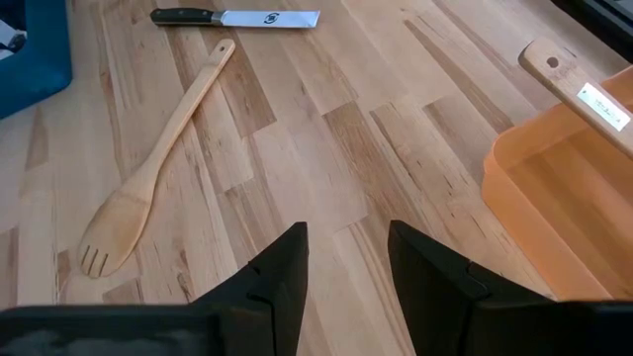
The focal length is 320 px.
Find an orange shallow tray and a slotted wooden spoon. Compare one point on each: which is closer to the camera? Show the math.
Orange shallow tray: at (559, 173), depth ≈ 26.8 cm
Slotted wooden spoon: at (117, 222), depth ≈ 32.2 cm
Depths: 26.8 < 32.2
Answer: orange shallow tray
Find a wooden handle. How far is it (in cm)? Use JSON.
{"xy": [548, 62], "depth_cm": 21.7}
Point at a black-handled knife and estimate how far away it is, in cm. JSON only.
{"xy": [181, 16], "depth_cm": 42.6}
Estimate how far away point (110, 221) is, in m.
0.322
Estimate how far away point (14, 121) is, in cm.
42.4
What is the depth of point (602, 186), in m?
0.257
